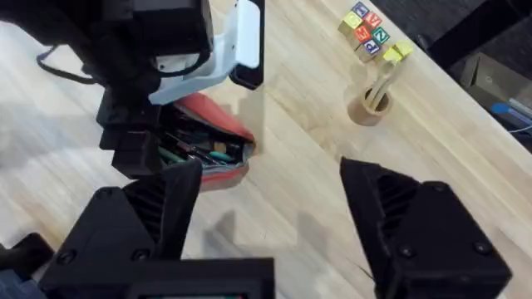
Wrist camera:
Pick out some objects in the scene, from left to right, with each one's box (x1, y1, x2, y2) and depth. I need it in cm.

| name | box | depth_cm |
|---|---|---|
| red pencil case | [159, 93, 256, 182] | 46.1 |
| wooden letter block | [338, 12, 363, 37] | 58.6 |
| yellow block | [343, 12, 363, 30] | 58.6 |
| wooden cup | [347, 89, 392, 126] | 53.3 |
| wooden letter block | [355, 25, 372, 43] | 58.3 |
| wooden letter block | [356, 39, 381, 62] | 57.8 |
| wooden letter block | [363, 12, 382, 29] | 59.4 |
| wooden letter block | [372, 27, 390, 46] | 58.8 |
| yellow block | [383, 47, 403, 63] | 58.2 |
| yellow block | [394, 40, 414, 57] | 59.1 |
| cardboard box | [461, 53, 532, 110] | 152.6 |

